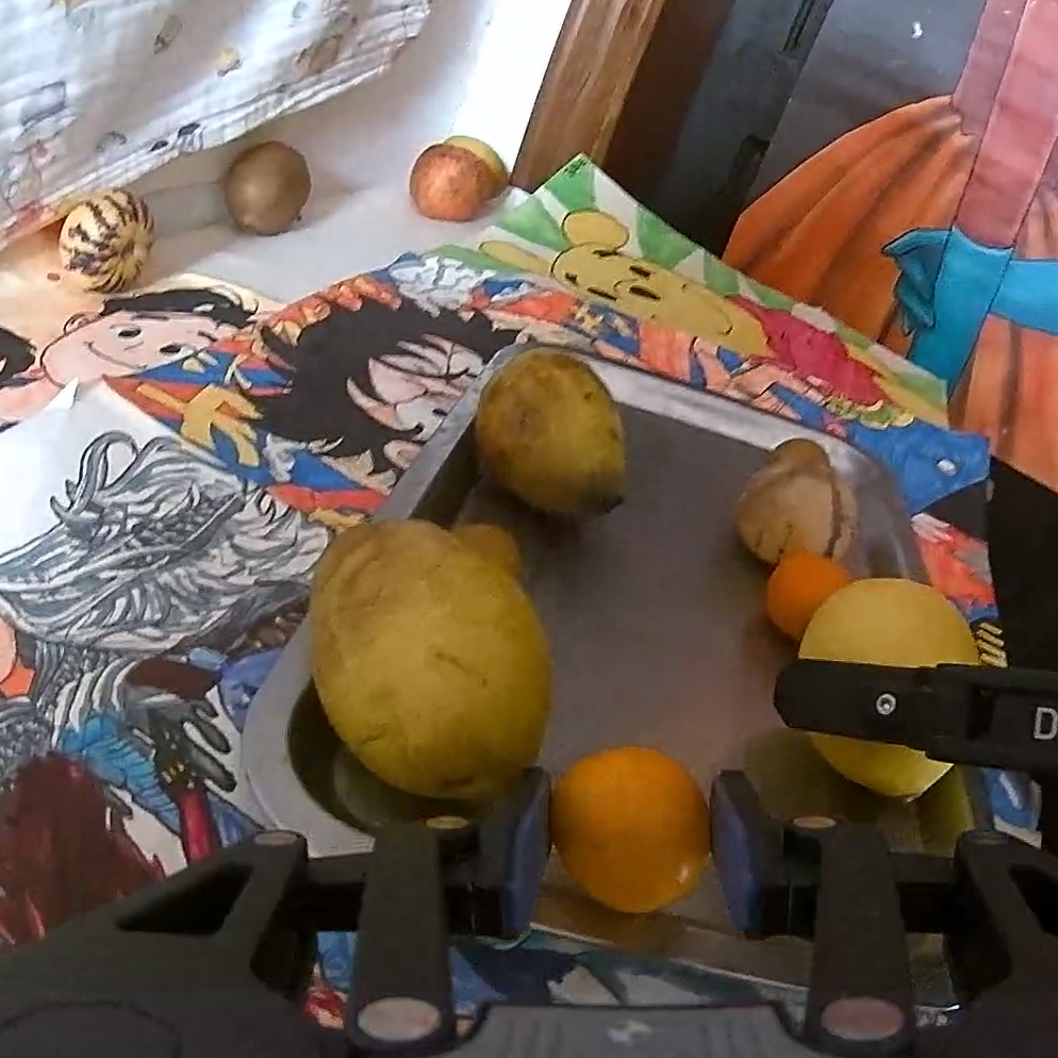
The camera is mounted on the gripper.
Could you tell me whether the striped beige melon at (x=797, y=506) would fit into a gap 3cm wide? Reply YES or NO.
NO
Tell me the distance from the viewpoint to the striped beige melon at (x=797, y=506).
28.9cm
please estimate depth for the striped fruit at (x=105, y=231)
27.7cm
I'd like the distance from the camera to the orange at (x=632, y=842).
13.7cm
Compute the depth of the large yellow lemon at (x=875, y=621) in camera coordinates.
21.1cm
